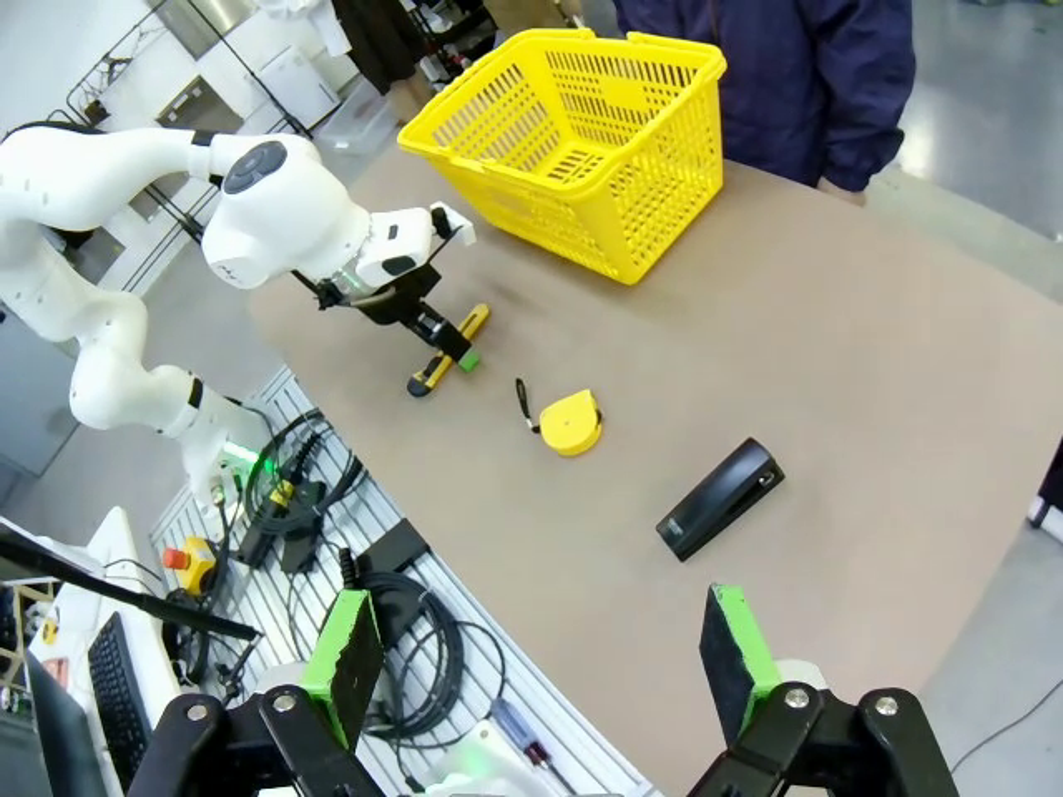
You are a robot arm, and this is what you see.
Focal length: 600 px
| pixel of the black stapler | (720, 498) |
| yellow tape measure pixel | (573, 422) |
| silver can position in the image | Silver can not visible |
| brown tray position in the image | No brown tray in this image |
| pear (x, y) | Not in view |
